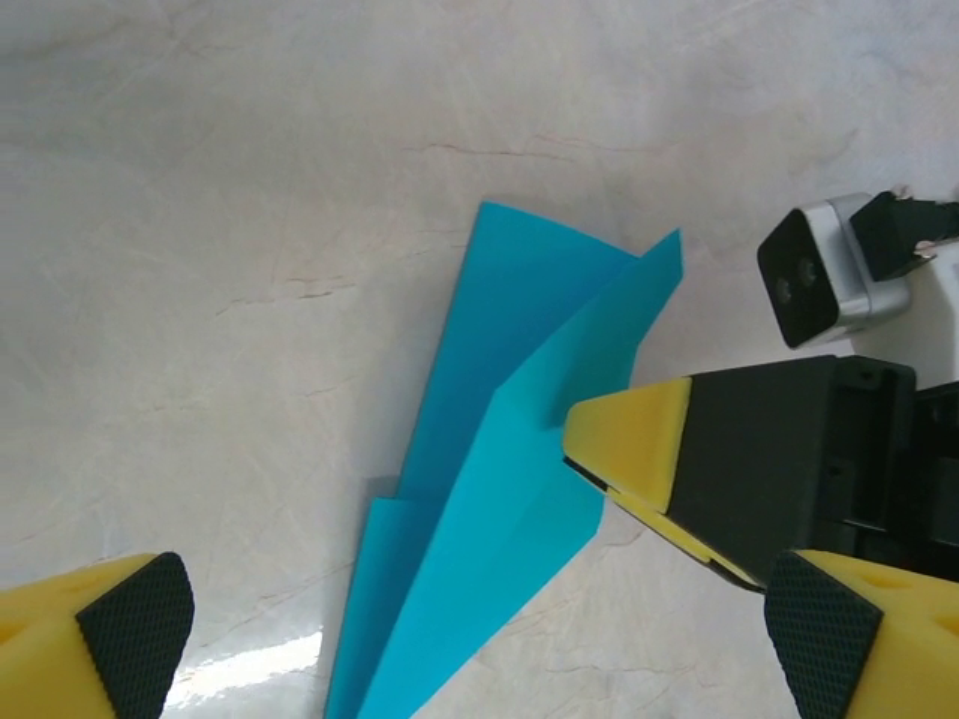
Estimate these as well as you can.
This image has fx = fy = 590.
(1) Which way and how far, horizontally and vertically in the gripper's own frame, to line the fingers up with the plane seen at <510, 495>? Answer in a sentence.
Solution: To center the plane seen at <510, 495> on the tool axis, the gripper moves 0.5 inches right and 2.1 inches down.
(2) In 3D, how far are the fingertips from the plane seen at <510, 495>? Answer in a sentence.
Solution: From the fingertips, the distance to the plane seen at <510, 495> comes to 4.2 inches.
